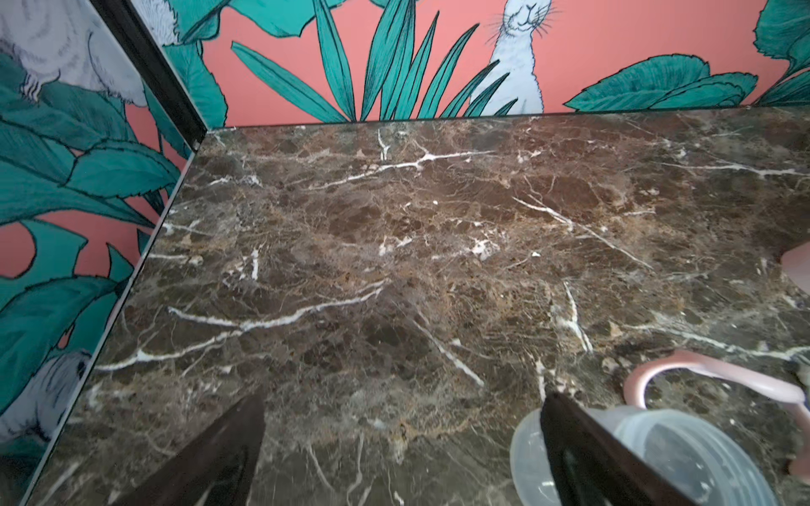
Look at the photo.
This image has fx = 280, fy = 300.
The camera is 28.3 centimeters above the tabletop.
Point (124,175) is 2.7 centimeters above the tabletop.
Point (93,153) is 6.7 centimeters above the tabletop.
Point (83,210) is 4.3 centimeters above the tabletop.
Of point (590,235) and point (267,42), point (267,42) is higher.
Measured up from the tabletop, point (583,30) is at 9.9 centimeters.
